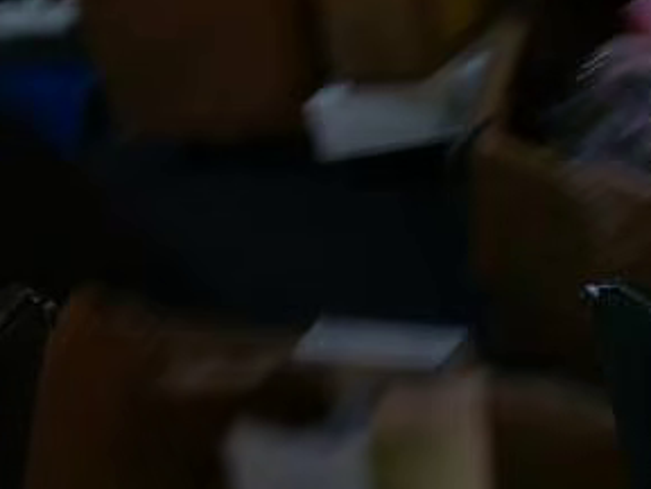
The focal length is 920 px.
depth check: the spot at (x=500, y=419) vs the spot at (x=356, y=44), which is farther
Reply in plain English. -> The spot at (x=356, y=44) is deeper.
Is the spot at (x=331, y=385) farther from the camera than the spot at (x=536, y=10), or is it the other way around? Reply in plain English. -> The spot at (x=536, y=10) is the farther one.
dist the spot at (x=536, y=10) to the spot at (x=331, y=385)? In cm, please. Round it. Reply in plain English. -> approx 48cm
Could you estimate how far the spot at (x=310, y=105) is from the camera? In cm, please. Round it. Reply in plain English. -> It's about 104cm away.
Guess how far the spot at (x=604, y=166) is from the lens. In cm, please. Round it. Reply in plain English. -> Roughly 63cm from the viewpoint.
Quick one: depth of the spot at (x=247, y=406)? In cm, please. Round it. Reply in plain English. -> Approximately 39cm.
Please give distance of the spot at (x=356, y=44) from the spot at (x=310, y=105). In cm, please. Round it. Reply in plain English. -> roughly 10cm
